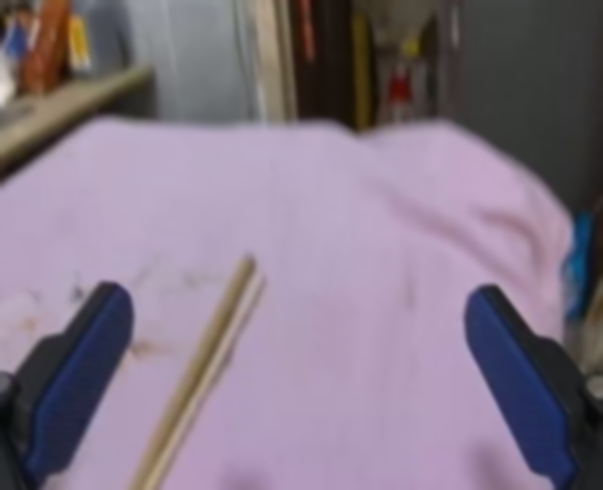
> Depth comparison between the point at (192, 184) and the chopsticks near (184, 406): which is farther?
point at (192, 184)
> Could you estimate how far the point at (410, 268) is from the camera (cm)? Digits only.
27.7
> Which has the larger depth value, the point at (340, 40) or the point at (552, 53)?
point at (340, 40)
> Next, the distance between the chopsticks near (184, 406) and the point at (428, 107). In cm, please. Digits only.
165.2
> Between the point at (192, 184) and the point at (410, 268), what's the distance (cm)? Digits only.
20.2
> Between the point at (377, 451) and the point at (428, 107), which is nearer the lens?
point at (377, 451)
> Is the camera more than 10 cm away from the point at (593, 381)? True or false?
False.
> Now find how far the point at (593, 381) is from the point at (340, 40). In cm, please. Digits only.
150.0
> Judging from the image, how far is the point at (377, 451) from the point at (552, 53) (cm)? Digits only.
106.9
